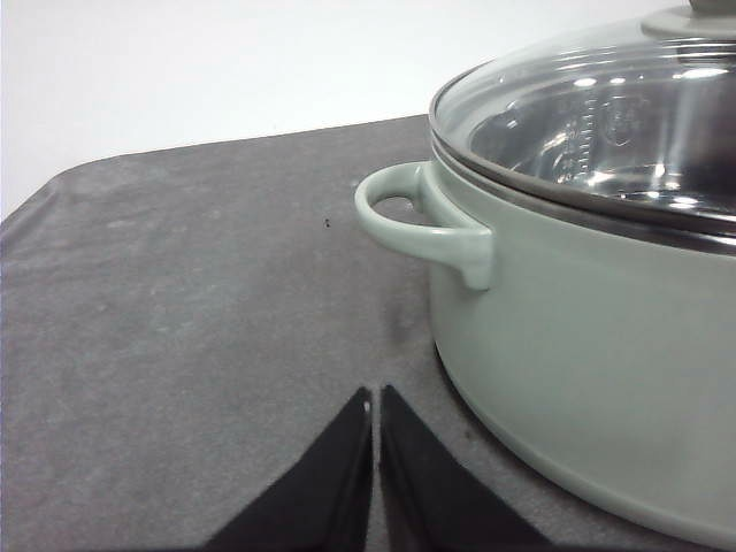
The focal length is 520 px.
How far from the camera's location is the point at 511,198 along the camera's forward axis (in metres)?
0.166

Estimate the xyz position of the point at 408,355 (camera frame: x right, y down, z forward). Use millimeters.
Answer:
(16, 49, 315)

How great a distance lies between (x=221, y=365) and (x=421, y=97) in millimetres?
521

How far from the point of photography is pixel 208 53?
0.663 metres

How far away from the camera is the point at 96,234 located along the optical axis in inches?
20.07

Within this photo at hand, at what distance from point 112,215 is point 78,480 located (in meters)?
0.349

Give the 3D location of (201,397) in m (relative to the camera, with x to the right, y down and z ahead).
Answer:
(-0.105, 0.071, 0.304)

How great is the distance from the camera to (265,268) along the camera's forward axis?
41.9cm

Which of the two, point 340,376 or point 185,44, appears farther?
point 185,44

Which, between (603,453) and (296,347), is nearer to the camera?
(603,453)

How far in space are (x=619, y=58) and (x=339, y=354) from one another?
241 mm

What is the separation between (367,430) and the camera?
105mm

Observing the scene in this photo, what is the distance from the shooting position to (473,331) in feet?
0.689

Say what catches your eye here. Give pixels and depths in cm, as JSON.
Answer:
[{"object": "steamer", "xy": [597, 344], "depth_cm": 16.0}]

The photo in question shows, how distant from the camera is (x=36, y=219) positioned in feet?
1.829

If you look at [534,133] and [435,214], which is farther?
[534,133]

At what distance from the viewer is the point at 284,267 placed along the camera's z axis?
0.418 metres

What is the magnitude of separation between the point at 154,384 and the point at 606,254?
0.895ft
